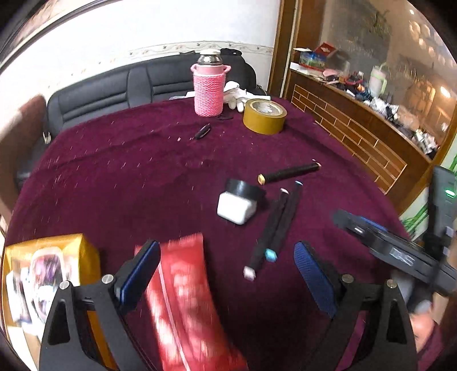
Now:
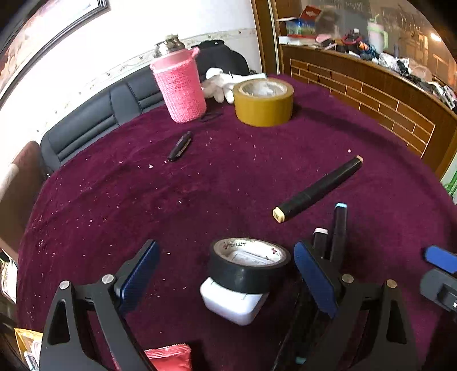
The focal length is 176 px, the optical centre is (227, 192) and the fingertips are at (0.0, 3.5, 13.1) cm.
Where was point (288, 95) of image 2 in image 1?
[282, 116]
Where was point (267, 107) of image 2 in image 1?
[265, 121]
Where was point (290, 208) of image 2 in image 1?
[269, 177]
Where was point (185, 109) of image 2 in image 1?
[209, 107]
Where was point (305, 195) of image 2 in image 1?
[278, 173]
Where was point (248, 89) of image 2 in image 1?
[256, 105]
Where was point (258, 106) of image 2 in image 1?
[259, 119]
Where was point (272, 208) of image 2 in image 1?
[258, 175]
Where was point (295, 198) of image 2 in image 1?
[272, 173]
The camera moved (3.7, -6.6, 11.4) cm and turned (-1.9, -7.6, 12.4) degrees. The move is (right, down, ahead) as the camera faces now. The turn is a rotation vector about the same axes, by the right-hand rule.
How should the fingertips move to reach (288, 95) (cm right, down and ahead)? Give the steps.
In image 1: (282, 116)
Lens distortion: too large to triangulate
Depth by eye ~ 23.7 cm
Right of the camera ~ 9.6 cm
Down from the camera ~ -15.4 cm
Offset = (right, down, depth) - fingertips = (9.6, -15.4, 23.7) - (0.0, 3.5, 13.1) = (9.6, -18.9, 10.6) cm
Between the fingers? no
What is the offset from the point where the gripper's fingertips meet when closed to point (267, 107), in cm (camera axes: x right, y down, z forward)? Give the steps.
In image 1: (265, 121)
Lens distortion: too large to triangulate
Depth by eye ~ 24.2 cm
Right of the camera ~ 6.0 cm
Down from the camera ~ -12.9 cm
Offset = (right, down, depth) - fingertips = (6.0, -12.9, 24.2) - (0.0, 3.5, 13.1) = (6.0, -16.4, 11.1) cm
Between the fingers? no
